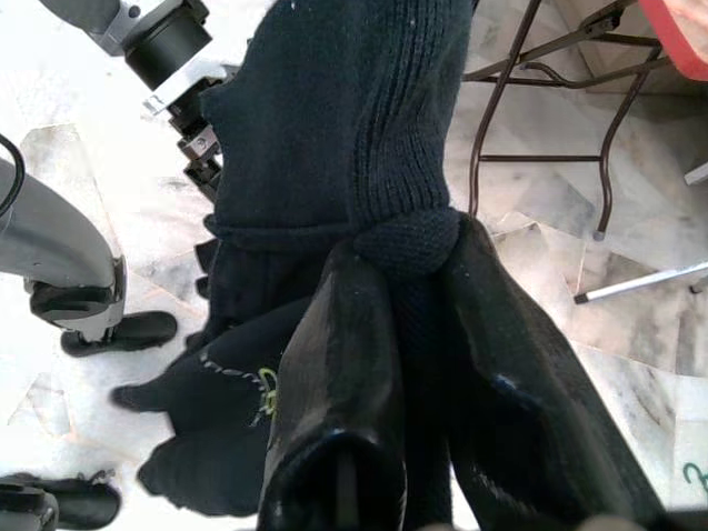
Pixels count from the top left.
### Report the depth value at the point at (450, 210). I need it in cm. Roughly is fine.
8

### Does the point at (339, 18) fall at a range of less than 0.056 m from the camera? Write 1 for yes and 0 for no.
0

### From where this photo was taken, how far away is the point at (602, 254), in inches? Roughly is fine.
49

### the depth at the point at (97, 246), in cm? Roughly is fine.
49

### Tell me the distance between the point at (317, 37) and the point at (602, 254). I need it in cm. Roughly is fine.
134

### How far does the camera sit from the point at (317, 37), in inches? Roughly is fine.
4

